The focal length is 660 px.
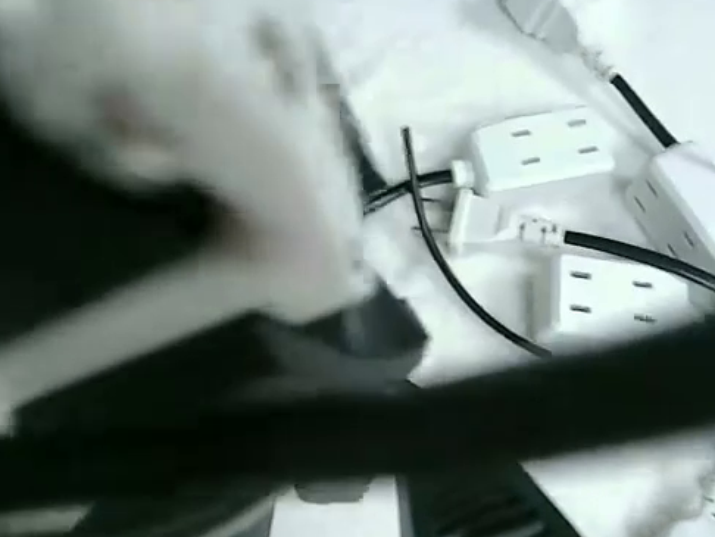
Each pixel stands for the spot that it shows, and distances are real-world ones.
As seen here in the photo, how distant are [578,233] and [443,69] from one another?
9.1 cm

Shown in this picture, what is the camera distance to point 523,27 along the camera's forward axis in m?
0.279

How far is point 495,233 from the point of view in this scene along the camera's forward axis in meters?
0.234

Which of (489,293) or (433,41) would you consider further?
(433,41)

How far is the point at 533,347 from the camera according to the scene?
22.6 cm

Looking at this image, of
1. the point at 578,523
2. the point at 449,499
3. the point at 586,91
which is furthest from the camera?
the point at 586,91

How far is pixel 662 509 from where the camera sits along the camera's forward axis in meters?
0.208

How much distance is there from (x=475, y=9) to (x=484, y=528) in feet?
0.810

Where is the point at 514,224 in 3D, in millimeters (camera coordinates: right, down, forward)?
(56, -16, 234)

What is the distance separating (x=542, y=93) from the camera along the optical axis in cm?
26.7

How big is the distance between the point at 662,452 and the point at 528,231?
0.280 ft

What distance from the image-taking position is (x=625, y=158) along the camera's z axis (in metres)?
0.256

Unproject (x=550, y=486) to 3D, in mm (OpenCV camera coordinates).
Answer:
(62, 70, 210)

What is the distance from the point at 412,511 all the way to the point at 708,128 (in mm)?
232

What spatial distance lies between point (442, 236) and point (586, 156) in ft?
0.188

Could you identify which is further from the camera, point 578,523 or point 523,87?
point 523,87

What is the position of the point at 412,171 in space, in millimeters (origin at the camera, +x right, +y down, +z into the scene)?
(20, -35, 242)

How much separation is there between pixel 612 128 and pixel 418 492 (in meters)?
0.208

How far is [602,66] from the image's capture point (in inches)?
10.56

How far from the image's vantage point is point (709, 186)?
219mm

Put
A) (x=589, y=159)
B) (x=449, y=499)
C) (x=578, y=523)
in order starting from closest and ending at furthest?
(x=449, y=499) → (x=578, y=523) → (x=589, y=159)

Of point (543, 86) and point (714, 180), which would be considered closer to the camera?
point (714, 180)

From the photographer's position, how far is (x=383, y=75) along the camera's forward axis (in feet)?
0.887
